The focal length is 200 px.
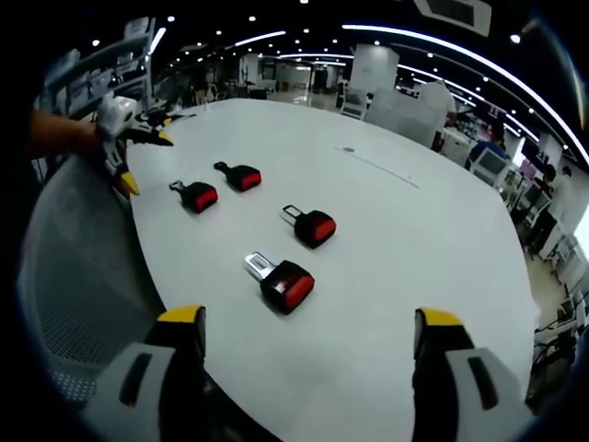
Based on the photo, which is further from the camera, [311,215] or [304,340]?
[311,215]

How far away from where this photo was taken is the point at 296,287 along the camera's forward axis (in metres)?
0.199

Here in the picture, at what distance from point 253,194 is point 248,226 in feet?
0.285

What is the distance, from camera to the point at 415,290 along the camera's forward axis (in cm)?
23.0

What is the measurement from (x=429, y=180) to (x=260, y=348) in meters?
0.604

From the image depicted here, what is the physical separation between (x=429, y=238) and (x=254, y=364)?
0.343 metres

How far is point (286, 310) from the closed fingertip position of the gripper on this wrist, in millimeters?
79

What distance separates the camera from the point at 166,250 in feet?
0.802

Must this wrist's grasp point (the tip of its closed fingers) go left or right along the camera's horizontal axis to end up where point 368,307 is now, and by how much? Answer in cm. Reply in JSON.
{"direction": "right", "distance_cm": 7.9}

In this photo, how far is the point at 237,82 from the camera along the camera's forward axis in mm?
4189

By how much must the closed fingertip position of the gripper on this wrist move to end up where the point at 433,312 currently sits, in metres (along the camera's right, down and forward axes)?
(0.069, -0.015, -0.045)

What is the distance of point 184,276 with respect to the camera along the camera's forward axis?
0.220 m

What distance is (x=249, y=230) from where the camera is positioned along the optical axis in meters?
0.291

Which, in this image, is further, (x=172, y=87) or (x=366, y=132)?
(x=172, y=87)

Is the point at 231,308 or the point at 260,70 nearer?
the point at 231,308

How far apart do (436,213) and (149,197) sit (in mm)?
651

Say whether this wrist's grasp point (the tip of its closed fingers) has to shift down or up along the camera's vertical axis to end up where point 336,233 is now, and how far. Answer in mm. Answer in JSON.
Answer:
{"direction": "up", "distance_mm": 51}

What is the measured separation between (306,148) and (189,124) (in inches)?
27.99

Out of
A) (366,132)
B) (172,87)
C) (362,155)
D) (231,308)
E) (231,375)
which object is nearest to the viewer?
(231,375)

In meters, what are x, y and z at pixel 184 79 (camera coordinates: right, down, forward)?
(-2.964, -3.767, 3.256)

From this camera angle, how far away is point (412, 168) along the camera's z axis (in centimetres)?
54.8

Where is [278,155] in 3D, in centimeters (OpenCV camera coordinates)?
(-5.9, -19.2, 49.7)

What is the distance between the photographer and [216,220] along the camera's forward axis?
0.987 ft

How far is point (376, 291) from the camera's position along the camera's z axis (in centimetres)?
22.9

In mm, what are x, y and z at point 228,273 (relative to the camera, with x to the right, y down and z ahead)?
(-91, 60, 233)

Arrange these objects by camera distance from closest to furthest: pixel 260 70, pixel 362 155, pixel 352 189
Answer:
1. pixel 352 189
2. pixel 362 155
3. pixel 260 70

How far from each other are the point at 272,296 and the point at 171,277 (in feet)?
0.475
